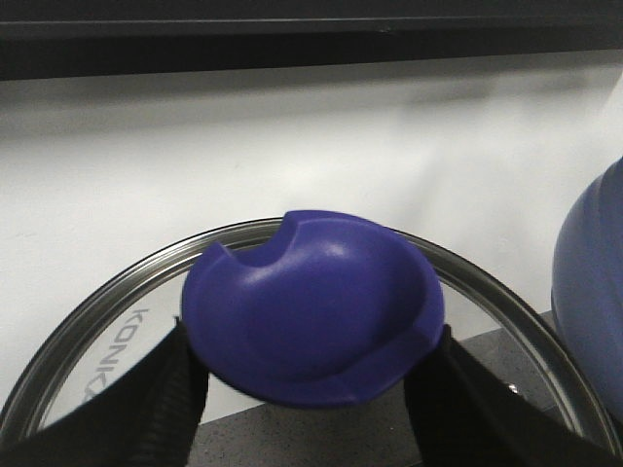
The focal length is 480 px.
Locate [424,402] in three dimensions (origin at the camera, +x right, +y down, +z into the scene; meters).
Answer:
(0.024, 0.039, 0.101)

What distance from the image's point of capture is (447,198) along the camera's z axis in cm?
41.2

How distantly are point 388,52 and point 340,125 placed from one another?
85mm

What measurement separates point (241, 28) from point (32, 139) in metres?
0.134

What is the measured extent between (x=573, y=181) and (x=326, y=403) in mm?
462

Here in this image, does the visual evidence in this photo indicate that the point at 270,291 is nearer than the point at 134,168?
Yes

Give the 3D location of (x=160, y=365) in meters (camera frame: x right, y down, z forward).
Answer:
(-0.027, 0.027, 0.086)

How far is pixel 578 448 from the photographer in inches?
2.62

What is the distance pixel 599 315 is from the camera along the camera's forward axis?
19.9 cm

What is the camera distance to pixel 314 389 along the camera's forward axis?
0.298 ft

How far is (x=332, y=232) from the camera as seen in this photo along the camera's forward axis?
0.122m

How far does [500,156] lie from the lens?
416mm

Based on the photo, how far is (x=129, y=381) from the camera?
81mm

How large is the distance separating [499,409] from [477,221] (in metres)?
0.382

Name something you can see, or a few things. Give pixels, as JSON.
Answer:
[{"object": "glass lid", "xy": [87, 321]}]

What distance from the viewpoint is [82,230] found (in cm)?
29.4

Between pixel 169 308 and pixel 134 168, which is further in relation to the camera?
pixel 169 308

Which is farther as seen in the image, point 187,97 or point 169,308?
point 169,308
